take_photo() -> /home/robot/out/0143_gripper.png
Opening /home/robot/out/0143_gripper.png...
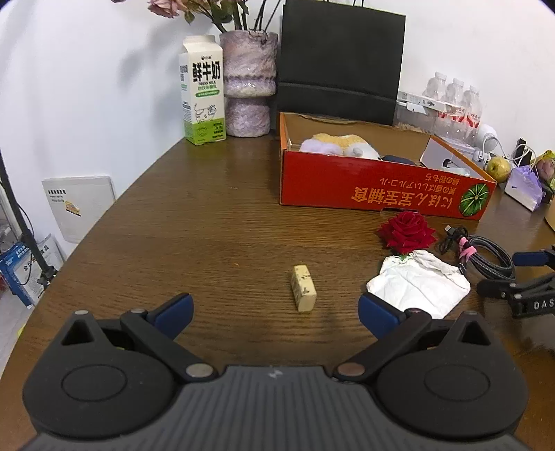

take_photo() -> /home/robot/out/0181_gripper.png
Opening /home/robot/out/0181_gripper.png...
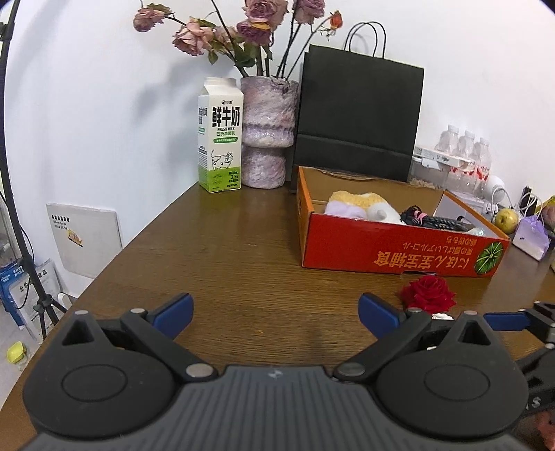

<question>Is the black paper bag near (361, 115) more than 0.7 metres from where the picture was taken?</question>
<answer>No.</answer>
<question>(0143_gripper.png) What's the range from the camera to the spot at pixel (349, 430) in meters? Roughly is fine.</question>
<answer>0.04 metres.</answer>
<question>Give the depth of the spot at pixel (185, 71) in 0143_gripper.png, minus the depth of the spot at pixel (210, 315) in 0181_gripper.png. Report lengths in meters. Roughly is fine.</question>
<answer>0.19 metres.</answer>
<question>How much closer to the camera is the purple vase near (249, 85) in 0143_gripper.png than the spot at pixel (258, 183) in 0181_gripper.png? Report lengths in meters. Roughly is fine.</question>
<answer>0.09 metres.</answer>
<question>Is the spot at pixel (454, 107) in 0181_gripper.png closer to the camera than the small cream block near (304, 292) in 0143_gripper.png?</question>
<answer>No.</answer>
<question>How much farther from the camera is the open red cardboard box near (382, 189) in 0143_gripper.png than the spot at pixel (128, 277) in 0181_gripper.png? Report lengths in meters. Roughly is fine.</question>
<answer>0.04 metres.</answer>
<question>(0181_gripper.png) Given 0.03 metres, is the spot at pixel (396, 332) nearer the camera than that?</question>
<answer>No.</answer>
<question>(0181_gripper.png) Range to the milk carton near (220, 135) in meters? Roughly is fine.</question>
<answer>0.47 metres.</answer>
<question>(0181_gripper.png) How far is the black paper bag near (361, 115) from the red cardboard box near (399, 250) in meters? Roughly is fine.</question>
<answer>0.33 metres.</answer>
